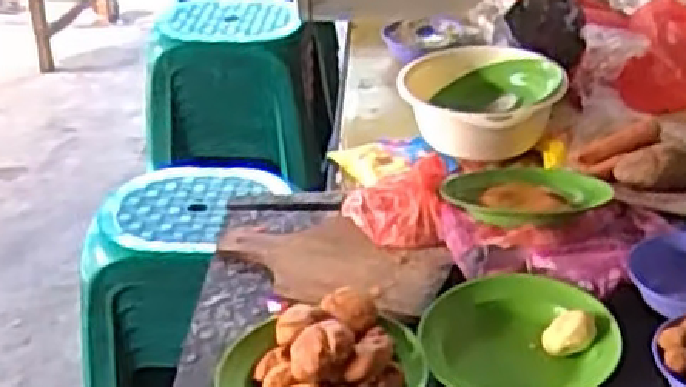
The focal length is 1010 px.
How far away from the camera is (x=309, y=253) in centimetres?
131.4

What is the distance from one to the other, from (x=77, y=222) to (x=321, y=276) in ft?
5.619

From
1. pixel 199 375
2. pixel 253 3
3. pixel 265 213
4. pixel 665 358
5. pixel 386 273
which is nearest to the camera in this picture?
pixel 665 358

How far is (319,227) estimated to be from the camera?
1354mm

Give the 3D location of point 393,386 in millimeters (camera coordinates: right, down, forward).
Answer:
(53, 202, 1058)

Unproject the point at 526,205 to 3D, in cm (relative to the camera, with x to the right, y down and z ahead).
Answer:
(23.6, 1.6, 128.4)

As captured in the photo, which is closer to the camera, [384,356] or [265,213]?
[384,356]

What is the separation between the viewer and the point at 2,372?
2407 millimetres

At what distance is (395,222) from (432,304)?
6.02 inches

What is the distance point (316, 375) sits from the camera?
1023 millimetres

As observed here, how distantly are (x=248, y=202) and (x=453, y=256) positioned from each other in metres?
0.342

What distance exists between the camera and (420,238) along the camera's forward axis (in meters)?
1.281

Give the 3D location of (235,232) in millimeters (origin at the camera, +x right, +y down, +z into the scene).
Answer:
(-144, 52, 1379)

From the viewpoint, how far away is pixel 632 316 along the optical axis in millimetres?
1156

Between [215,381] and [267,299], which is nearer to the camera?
[215,381]

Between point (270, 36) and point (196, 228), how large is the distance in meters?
0.736

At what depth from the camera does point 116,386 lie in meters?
1.684

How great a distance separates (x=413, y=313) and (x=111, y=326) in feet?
2.061

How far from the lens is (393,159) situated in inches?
60.89

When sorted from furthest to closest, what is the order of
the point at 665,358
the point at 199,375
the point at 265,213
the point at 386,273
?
1. the point at 265,213
2. the point at 386,273
3. the point at 199,375
4. the point at 665,358

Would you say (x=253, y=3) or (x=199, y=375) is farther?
(x=253, y=3)

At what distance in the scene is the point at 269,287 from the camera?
1.265 m

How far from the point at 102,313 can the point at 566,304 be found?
807 mm
